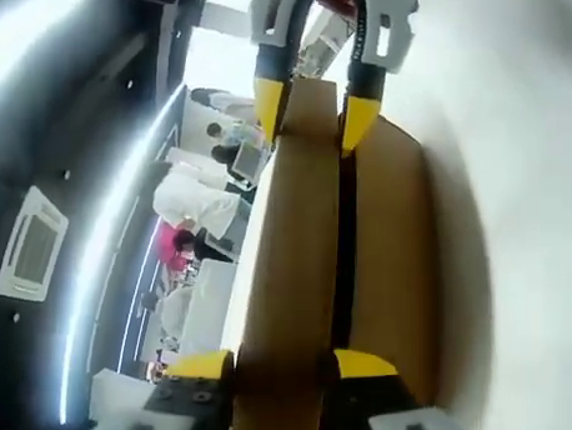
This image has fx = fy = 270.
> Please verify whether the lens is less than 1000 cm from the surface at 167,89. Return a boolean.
true
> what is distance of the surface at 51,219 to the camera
181 cm
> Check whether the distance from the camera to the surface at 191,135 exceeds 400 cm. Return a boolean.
true
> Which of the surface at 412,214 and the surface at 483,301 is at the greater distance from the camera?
the surface at 412,214
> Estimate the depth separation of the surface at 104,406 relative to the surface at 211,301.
215 cm
